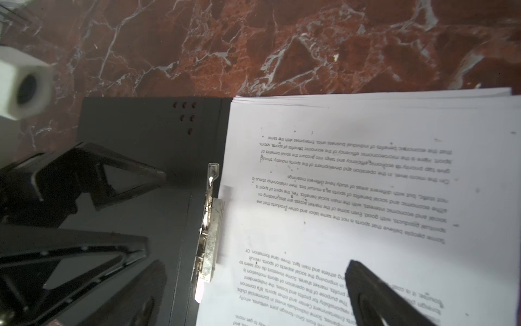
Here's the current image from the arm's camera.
Operator: How far apart are the fingertips and the metal clip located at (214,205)? Answer in a sentence.
Robot: The metal clip lies roughly 8.2 cm from the fingertips.
